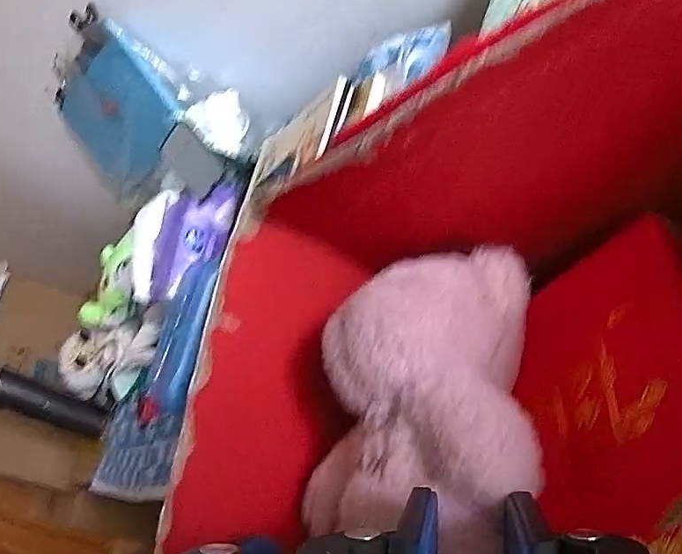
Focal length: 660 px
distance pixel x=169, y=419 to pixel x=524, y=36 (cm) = 55.7
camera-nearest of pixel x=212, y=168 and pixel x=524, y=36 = pixel x=524, y=36
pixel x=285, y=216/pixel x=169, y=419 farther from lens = pixel x=169, y=419
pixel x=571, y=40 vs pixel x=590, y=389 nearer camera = pixel x=571, y=40
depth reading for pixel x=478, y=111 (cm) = 17.7
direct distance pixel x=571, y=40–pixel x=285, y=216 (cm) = 12.9
